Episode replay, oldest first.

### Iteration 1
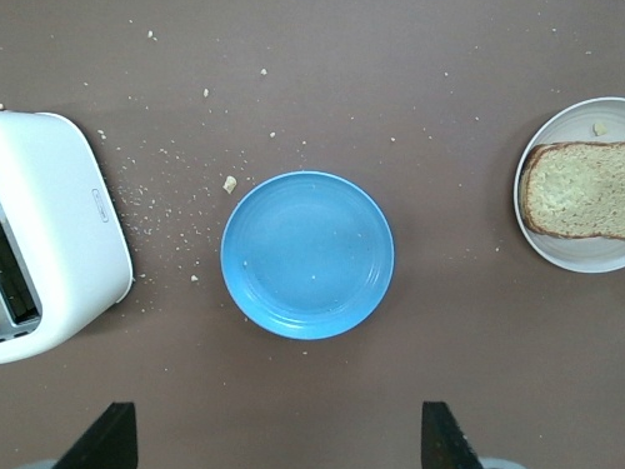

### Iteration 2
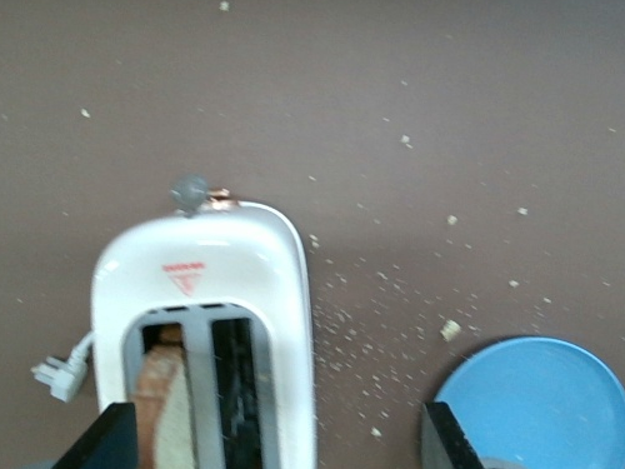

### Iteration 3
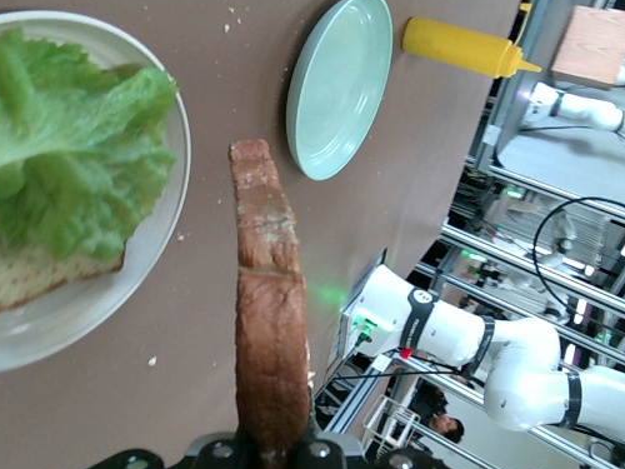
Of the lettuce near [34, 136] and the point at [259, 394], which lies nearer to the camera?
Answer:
the point at [259, 394]
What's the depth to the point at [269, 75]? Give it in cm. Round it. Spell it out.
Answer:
forty-two centimetres
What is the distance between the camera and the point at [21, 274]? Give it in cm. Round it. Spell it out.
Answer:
twenty-six centimetres
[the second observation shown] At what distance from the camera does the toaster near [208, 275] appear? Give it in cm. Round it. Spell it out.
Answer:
twenty-eight centimetres
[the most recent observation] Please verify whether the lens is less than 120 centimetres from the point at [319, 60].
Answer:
yes
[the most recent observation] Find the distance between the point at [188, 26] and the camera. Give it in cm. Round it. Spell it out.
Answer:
thirty-two centimetres
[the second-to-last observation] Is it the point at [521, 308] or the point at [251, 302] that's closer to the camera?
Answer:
the point at [251, 302]
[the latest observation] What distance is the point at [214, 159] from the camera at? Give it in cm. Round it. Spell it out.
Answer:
forty-one centimetres
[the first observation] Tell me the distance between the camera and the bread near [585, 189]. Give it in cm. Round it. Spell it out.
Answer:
fifty-four centimetres
